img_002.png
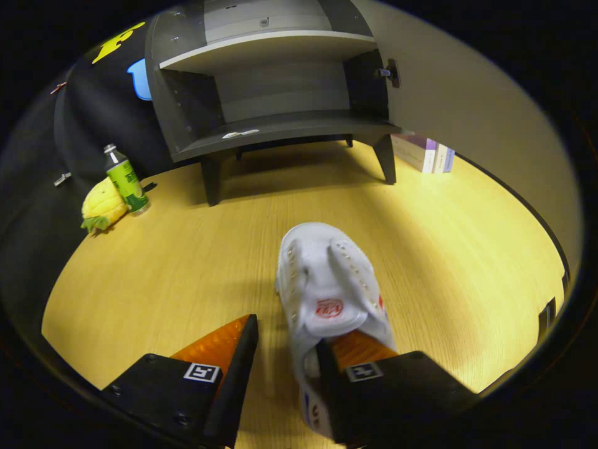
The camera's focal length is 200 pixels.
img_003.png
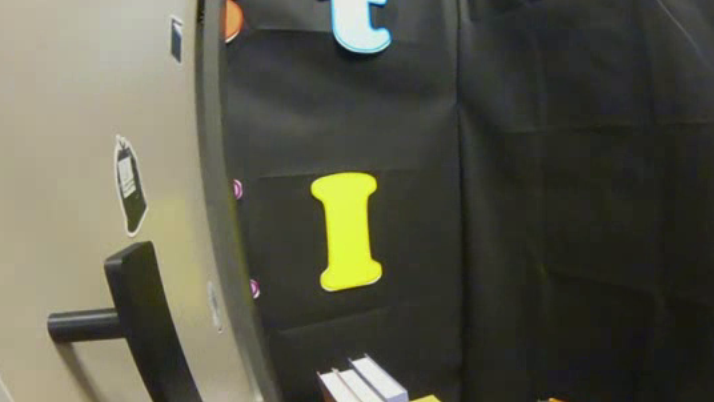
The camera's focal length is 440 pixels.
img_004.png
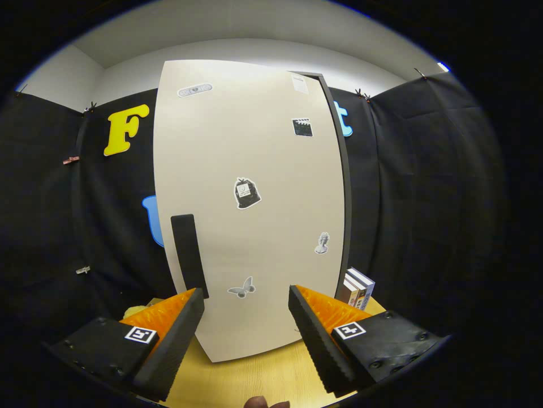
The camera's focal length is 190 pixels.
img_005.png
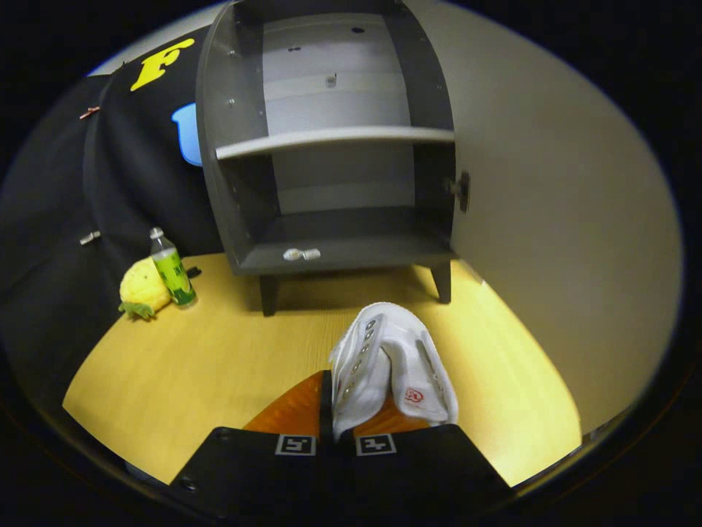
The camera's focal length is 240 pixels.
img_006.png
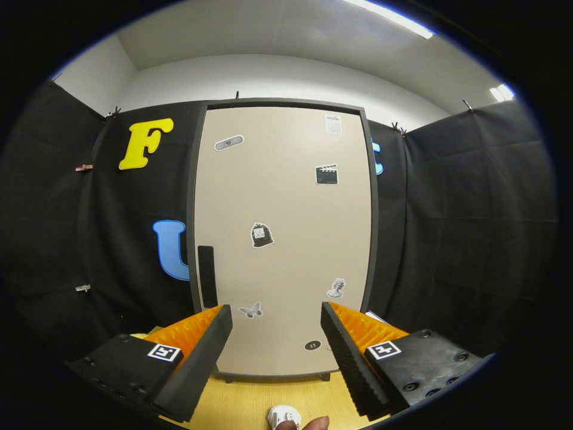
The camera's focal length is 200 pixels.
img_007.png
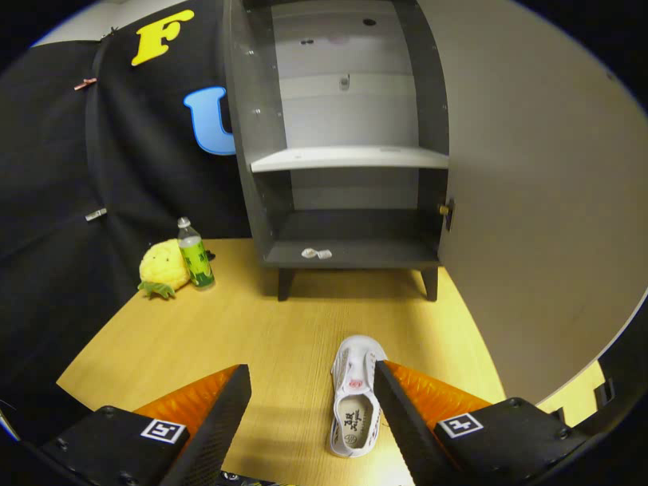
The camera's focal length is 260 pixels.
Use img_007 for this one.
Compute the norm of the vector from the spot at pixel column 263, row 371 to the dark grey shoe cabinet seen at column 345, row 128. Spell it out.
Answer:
sixty-five centimetres
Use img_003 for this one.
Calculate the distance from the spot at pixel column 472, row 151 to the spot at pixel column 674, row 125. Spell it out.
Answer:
fifty-eight centimetres
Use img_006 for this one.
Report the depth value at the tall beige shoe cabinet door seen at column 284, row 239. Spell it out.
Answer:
thirty-six centimetres
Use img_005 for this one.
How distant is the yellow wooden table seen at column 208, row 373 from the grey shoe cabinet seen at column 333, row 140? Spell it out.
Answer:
forty-four centimetres
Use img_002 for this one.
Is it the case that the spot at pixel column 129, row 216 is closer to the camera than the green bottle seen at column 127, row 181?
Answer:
no
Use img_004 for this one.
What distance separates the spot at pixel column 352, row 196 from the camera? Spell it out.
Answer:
one hundred centimetres
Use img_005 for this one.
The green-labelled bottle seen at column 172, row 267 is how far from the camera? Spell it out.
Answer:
forty-one centimetres
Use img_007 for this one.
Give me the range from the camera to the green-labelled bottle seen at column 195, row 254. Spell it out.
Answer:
fifty-nine centimetres
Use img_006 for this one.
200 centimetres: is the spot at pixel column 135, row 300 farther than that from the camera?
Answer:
no
